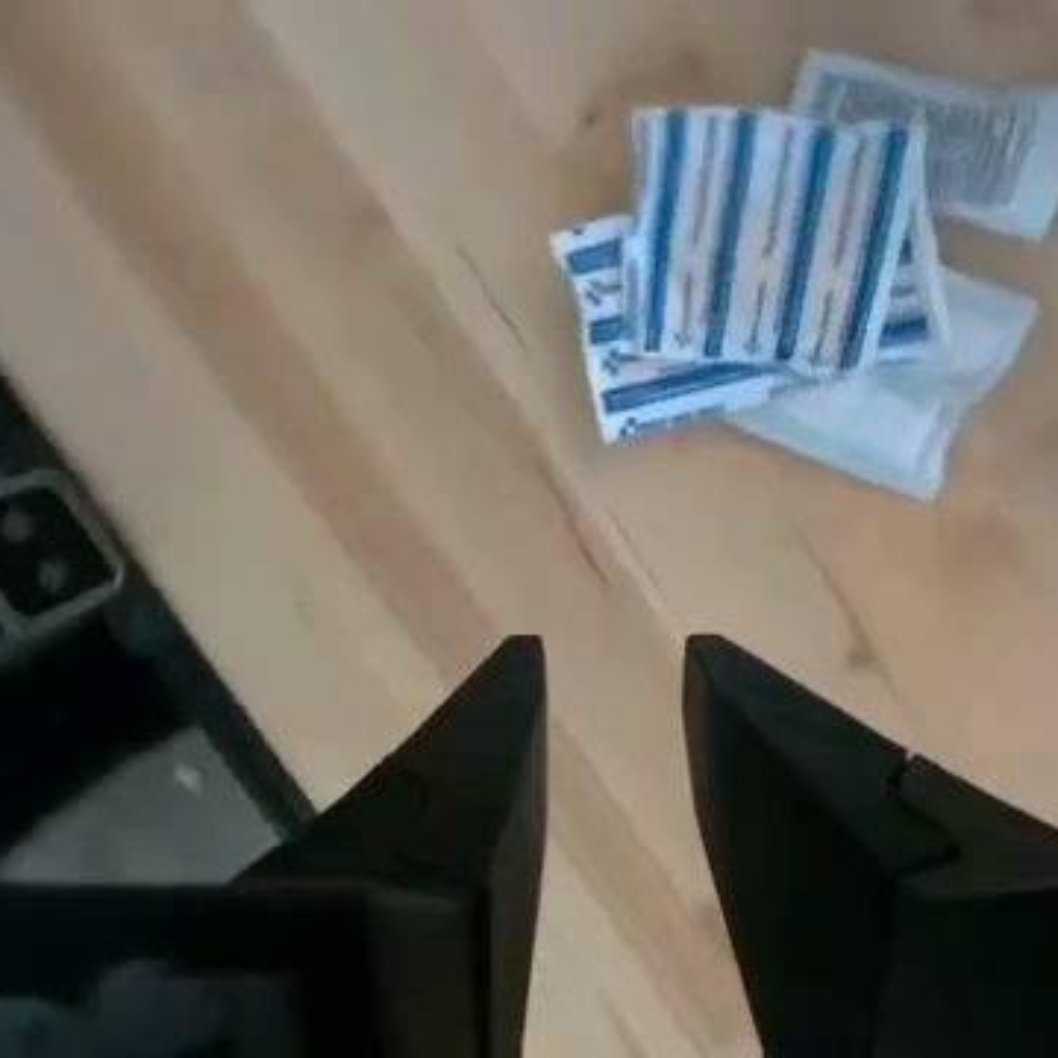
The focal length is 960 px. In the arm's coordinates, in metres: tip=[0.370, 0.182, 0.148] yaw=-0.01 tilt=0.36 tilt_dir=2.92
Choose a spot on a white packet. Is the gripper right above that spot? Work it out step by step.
White packet: pixel (1003, 133)
Spot straight below the gripper: (784, 446)
Gap right in the picture: about 0.042 m
Gap up in the picture: about 0.072 m
Picture right, in the arm's axes = (cos(yaw), sin(yaw)) = (cos(-0.01), sin(-0.01)) = (1.000, -0.010)
Picture up, in the arm's axes = (-sin(yaw), cos(yaw)) = (0.010, 1.000)
Move = gap right * picture right + gap up * picture up = 0.042 * (1.000, -0.010) + 0.072 * (0.010, 1.000) = (0.043, 0.072) m
Goal = tip + move = (0.370, 0.182) + (0.043, 0.072) = (0.413, 0.254) m
Length of the move = sqrt(0.043^2 + 0.072^2) = 0.084 m
Lined up (within 0.02 m)? 0.084 >= 0.02, so no
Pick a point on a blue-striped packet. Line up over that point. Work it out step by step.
Blue-striped packet: pixel (774, 192)
Spot straight below the gripper: (784, 446)
Gap right in the picture: about -0.006 m
Gap up in the picture: about 0.060 m
Picture right, in the arm's axes = (cos(yaw), sin(yaw)) = (cos(-0.01), sin(-0.01)) = (1.000, -0.010)
Picture up, in the arm's axes = (-sin(yaw), cos(yaw)) = (0.010, 1.000)
Move = gap right * picture right + gap up * picture up = -0.006 * (1.000, -0.010) + 0.060 * (0.010, 1.000) = (-0.005, 0.060) m
Goal = tip + move = (0.370, 0.182) + (-0.005, 0.060) = (0.365, 0.242) m
Length of the move = sqrt((-0.005)^2 + 0.060^2) = 0.060 m
Lined up already (within 0.02 m)? 0.060 >= 0.02, so no
